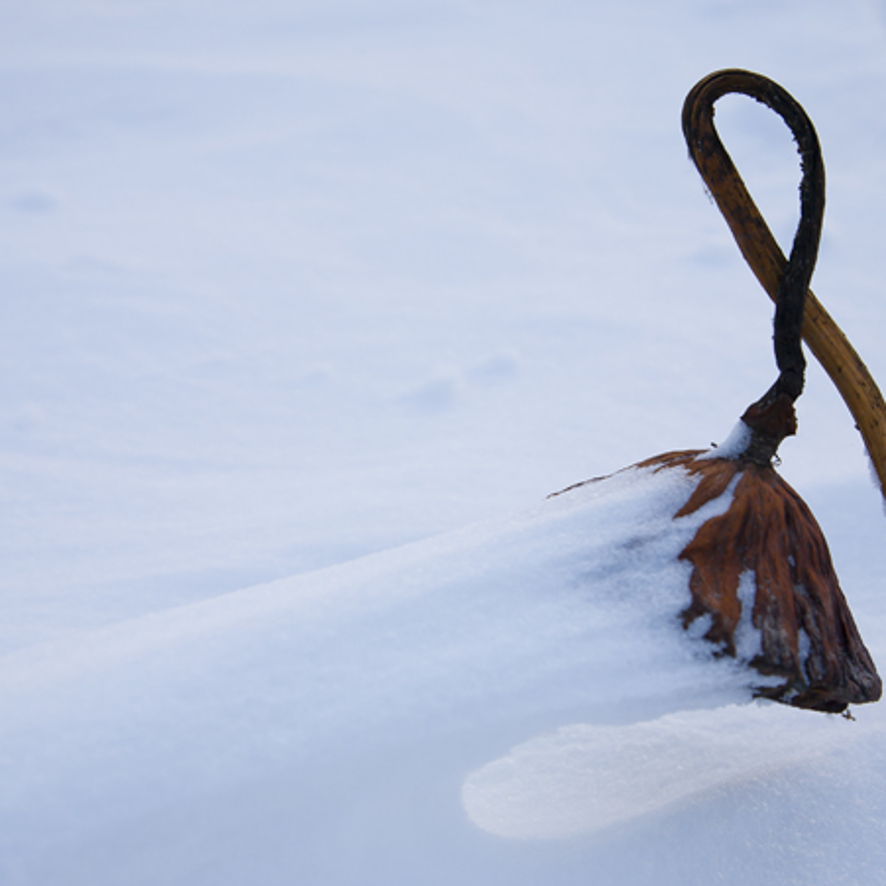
Prompt: What's the physical length of the dried lotus pod? No need to be exact.
Response: 0.10 metres

Prompt: The dark brown stem loop — real length? No need to be exact.
Response: 0.12 metres

Prompt: What's the length of the vector from the dried lotus pod @ <769, 584> to the curved stem @ <831, 364>? No need to be exact.
Response: 0.10 metres

